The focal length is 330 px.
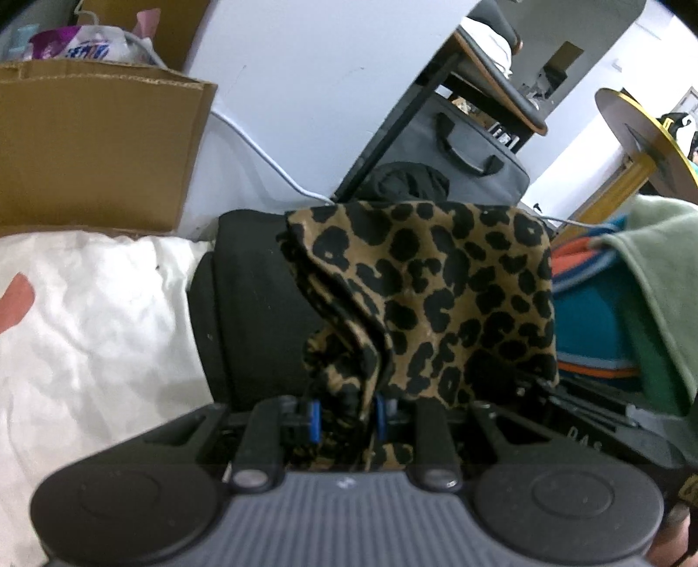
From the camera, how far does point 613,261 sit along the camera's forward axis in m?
0.20

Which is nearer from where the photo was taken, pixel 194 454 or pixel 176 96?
pixel 194 454

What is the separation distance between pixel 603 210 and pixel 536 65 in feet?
9.87

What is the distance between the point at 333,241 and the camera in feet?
0.46

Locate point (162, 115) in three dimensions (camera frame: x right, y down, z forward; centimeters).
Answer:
(-16.8, -17.3, 21.8)

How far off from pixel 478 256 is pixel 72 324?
348mm

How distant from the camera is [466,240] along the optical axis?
0.16 m

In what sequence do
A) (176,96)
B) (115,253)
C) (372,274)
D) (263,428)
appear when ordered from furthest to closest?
(115,253)
(176,96)
(372,274)
(263,428)

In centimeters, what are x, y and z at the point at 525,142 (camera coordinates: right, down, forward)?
(41.2, -38.6, 60.3)

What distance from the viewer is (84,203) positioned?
26.7 cm

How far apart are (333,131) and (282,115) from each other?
67 mm

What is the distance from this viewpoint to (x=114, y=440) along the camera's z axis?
200mm

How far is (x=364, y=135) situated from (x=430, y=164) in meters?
0.27

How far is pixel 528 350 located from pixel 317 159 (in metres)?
0.32

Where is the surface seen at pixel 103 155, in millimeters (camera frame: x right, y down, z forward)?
(-248, -153, 229)

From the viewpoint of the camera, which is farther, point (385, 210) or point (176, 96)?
point (176, 96)

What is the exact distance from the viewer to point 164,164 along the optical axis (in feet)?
0.89

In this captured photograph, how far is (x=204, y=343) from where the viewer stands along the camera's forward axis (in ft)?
0.92

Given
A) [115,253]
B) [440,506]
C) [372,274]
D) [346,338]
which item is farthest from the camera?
[115,253]

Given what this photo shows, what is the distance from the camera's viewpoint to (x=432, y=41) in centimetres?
26.1

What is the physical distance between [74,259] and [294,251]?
299mm

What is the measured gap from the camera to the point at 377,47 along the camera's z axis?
0.845ft

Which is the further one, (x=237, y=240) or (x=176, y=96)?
(x=237, y=240)
